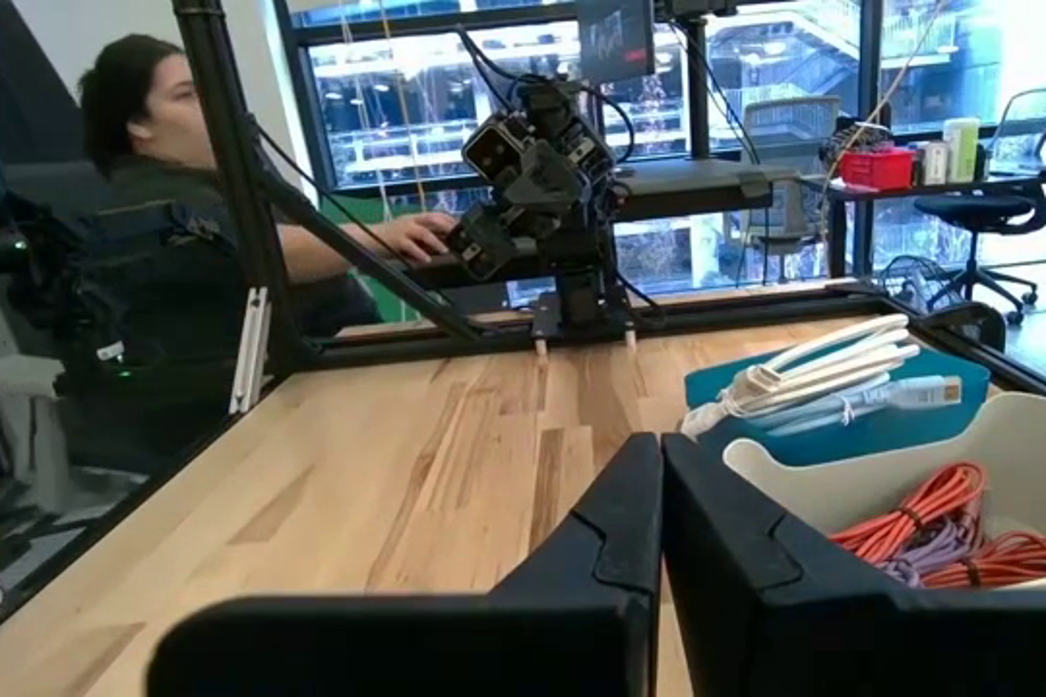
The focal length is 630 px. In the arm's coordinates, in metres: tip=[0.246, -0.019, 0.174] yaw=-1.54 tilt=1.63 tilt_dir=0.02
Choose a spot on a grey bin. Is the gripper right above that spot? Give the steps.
Grey bin: pixel (984, 486)
Going straight down, the gripper lands: below the picture
Error right in the picture ≈ 0.187 m
Error up in the picture ≈ 0.212 m
Picture right, in the arm's axes = (cos(yaw), sin(yaw)) = (cos(-1.54), sin(-1.54)) = (0.031, -1.000)
Picture up, in the arm's axes = (-sin(yaw), cos(yaw)) = (1.000, 0.031)
Move = error right · picture right + error up · picture up = 0.187 · (0.031, -1.000) + 0.212 · (1.000, 0.031) = (0.218, -0.180) m
New position = tip + move = (0.246, -0.019) + (0.218, -0.180) = (0.464, -0.199) m
Length of the move = √(0.218² + (-0.180)²) = 0.283 m
Lined up (within 0.02 m)? 0.283 ≥ 0.02, so no
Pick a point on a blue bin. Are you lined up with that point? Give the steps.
Blue bin: pixel (859, 417)
Going straight down, the gripper lands: below the picture
Error right in the picture ≈ 0.128 m
Error up in the picture ≈ 0.245 m
Picture right, in the arm's axes = (cos(yaw), sin(yaw)) = (cos(-1.54), sin(-1.54)) = (0.031, -1.000)
Picture up, in the arm's axes = (-sin(yaw), cos(yaw)) = (1.000, 0.031)
Move = error right · picture right + error up · picture up = 0.128 · (0.031, -1.000) + 0.245 · (1.000, 0.031) = (0.249, -0.120) m
New position = tip + move = (0.246, -0.019) + (0.249, -0.120) = (0.495, -0.139) m
Length of the move = √(0.249² + (-0.120)²) = 0.276 m
Lined up (within 0.02 m)? 0.276 ≥ 0.02, so no
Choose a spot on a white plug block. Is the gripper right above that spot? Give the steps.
White plug block: pixel (909, 393)
Going straight down, the gripper lands: below the picture
Error right in the picture ≈ 0.158 m
Error up in the picture ≈ 0.246 m
Picture right, in the arm's axes = (cos(yaw), sin(yaw)) = (cos(-1.54), sin(-1.54)) = (0.031, -1.000)
Picture up, in the arm's axes = (-sin(yaw), cos(yaw)) = (1.000, 0.031)
Move = error right · picture right + error up · picture up = 0.158 · (0.031, -1.000) + 0.246 · (1.000, 0.031) = (0.251, -0.150) m
New position = tip + move = (0.246, -0.019) + (0.251, -0.150) = (0.497, -0.169) m
Length of the move = √(0.251² + (-0.150)²) = 0.292 m
Lined up (within 0.02 m)? 0.292 ≥ 0.02, so no
